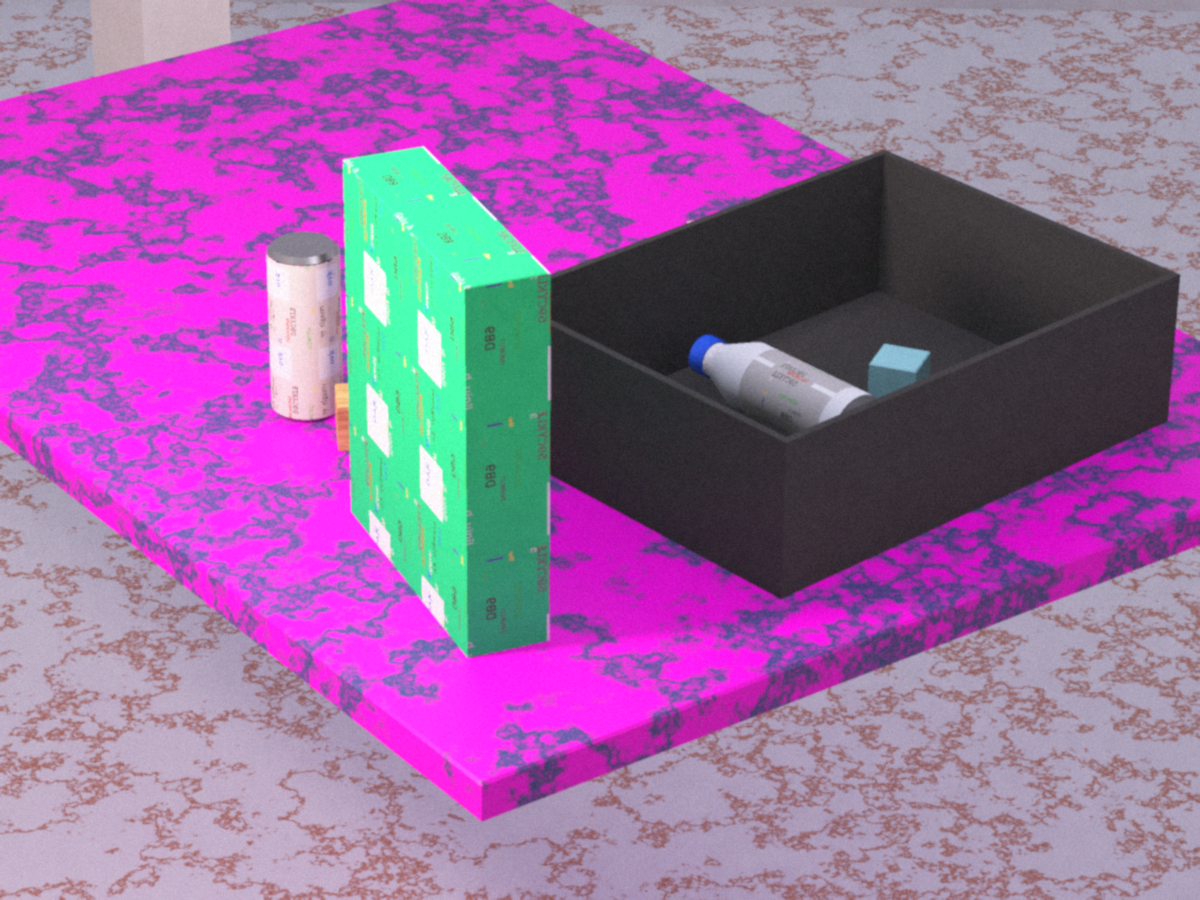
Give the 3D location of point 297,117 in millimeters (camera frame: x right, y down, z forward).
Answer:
(-261, -287, 3415)

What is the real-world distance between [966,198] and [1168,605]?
1236mm

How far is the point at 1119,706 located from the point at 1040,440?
46.78 inches

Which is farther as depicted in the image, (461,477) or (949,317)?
(949,317)

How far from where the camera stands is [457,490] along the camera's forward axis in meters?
2.569

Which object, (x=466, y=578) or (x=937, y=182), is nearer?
(x=466, y=578)

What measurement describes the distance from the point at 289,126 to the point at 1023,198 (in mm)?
1851

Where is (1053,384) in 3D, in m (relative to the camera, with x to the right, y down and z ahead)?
(0.322, -0.047, 2.810)

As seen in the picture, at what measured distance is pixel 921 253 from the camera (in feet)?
10.039

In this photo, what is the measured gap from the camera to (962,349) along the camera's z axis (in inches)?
118.89

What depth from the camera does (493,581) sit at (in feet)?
8.509

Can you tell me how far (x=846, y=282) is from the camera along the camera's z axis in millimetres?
3081

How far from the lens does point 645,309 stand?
2933 millimetres

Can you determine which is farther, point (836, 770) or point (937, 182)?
point (836, 770)

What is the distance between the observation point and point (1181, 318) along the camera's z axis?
4.754 metres

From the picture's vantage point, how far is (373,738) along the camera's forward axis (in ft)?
12.789

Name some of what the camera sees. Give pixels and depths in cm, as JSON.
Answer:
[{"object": "can", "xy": [304, 325], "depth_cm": 286.8}, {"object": "bottle", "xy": [773, 384], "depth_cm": 286.8}]

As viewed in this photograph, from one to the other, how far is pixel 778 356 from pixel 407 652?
1.390 ft
